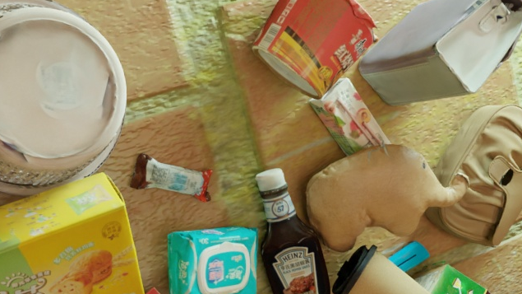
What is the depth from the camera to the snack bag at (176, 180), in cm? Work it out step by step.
Edges: (133, 170), (208, 184)
Real size across the view ≈ 9.5 cm
Apparent size = √((208 - 133)² + (184 - 170)²) = 76 px
Focal length ≈ 750 px
Distance = focal length · real size / apparent size = 750 · 9.5 / 76 = 93.8 cm
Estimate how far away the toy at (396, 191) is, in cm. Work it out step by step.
Edges: (307, 217), (468, 178)
Real size across the view ≈ 22.0 cm
Apparent size = √((468 - 307)² + (217 - 178)²) = 166 px
Distance = focal length · real size / apparent size = 750 · 22.0 / 166 = 99.4 cm
